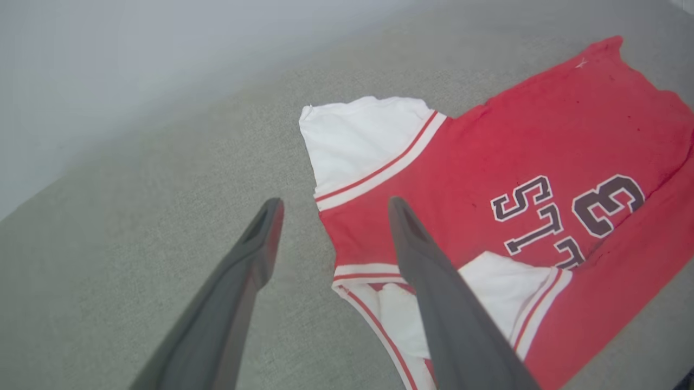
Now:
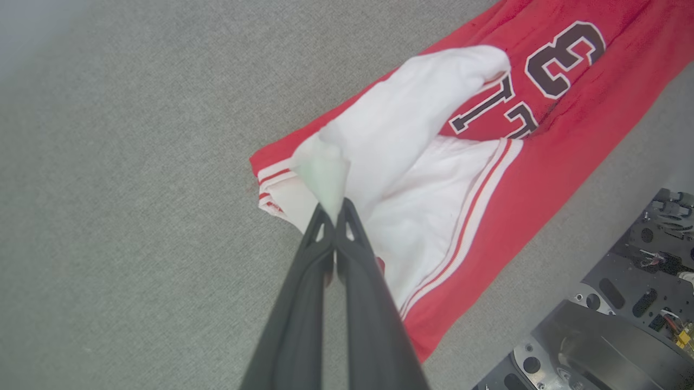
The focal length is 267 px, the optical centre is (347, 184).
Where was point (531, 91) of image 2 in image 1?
[578, 228]
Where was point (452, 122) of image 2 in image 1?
[507, 244]
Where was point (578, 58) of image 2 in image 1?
[619, 206]
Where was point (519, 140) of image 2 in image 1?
[568, 270]
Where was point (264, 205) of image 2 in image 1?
[336, 286]
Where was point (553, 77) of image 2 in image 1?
[597, 218]
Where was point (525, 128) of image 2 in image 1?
[573, 260]
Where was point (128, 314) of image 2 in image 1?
hidden
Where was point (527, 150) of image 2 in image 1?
[575, 281]
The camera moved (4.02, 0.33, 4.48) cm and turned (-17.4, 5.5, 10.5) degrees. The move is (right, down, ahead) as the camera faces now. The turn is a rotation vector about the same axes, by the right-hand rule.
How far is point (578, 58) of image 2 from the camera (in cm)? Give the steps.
Same point in image 1: (619, 206)
Lens distortion: too large to triangulate
Depth by eye: about 22.0 cm
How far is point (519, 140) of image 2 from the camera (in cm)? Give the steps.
Same point in image 1: (568, 270)
Lens distortion: too large to triangulate
Depth by eye: about 20.6 cm
